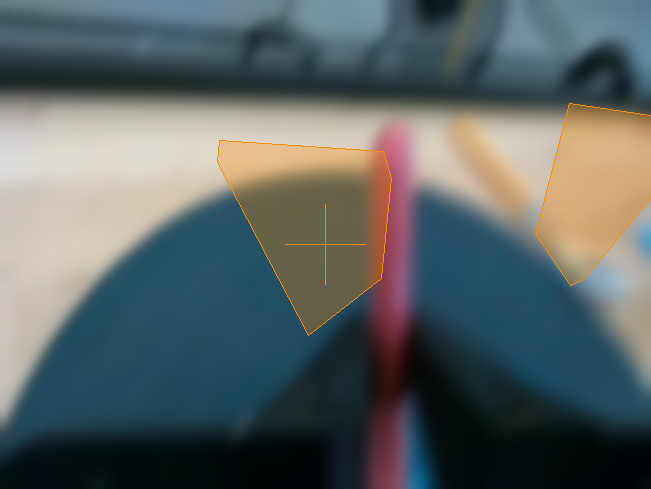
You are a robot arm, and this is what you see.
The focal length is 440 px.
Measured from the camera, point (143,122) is eleven inches away.
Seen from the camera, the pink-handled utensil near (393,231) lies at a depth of four inches.
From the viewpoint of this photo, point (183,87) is twelve inches away.
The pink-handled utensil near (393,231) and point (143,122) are nine inches apart.
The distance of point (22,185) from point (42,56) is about three inches.
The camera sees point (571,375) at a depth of eleven inches.
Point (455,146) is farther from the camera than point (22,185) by five inches.
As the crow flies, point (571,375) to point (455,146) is eight inches.
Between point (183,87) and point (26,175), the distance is four inches.
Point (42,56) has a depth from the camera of ten inches.
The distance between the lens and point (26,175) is nine inches.
